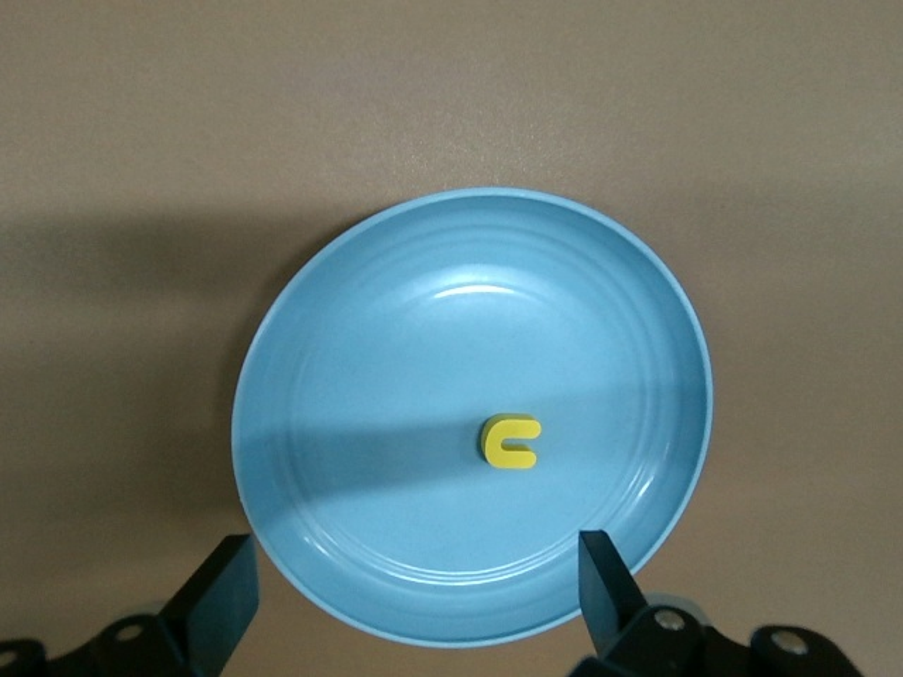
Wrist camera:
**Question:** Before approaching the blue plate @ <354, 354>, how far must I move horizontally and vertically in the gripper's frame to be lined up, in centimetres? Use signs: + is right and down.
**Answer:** (-2.9, -4.7)

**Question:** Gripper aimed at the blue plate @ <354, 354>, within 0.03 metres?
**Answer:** no

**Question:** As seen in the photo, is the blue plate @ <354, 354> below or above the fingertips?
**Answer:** above

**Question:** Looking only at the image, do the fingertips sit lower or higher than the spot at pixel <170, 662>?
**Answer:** higher

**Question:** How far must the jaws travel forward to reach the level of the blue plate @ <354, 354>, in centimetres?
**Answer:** 6.3

